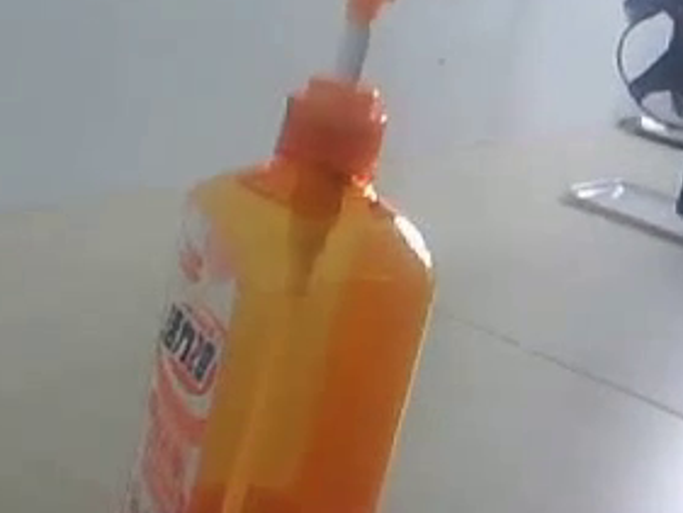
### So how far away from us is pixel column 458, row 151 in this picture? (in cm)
145.6 centimeters.

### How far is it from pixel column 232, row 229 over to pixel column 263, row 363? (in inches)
1.6 inches.

